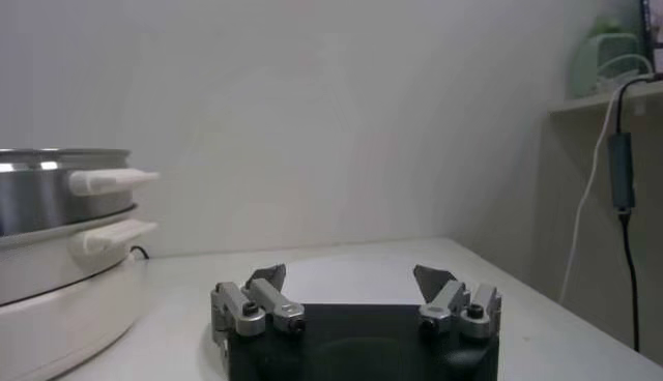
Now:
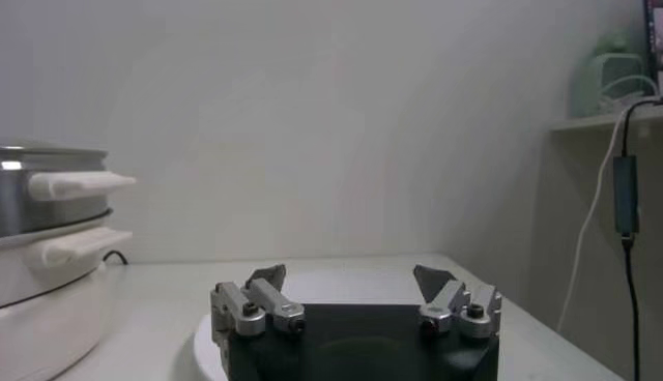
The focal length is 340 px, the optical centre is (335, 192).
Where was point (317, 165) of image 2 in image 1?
[323, 155]
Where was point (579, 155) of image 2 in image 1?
[577, 135]
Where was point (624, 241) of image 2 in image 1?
[621, 216]
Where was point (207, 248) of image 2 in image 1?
[222, 240]
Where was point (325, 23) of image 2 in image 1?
[325, 17]
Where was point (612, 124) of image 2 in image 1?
[606, 103]
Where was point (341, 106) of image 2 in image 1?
[343, 97]
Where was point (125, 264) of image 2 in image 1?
[147, 258]
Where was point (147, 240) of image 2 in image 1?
[165, 234]
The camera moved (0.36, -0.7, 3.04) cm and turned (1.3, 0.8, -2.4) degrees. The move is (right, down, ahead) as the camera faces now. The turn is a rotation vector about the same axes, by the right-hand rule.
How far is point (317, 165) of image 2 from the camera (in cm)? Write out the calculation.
Match in image 1: (323, 155)
Lens distortion: small
Corrected for the turn = (323, 155) rotated by (-1.3, -0.8, 2.4) degrees = (320, 162)
Shift in x = 320 - 317 = 3 px, too small to triangulate
Depth by eye: about 71.7 cm
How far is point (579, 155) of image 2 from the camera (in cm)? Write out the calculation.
Match in image 1: (577, 135)
Lens distortion: small
Corrected for the turn = (577, 135) rotated by (-1.3, -0.8, 2.4) degrees = (571, 153)
Shift in x = 571 - 579 = -8 px, too small to triangulate
Depth by eye: about 78.7 cm
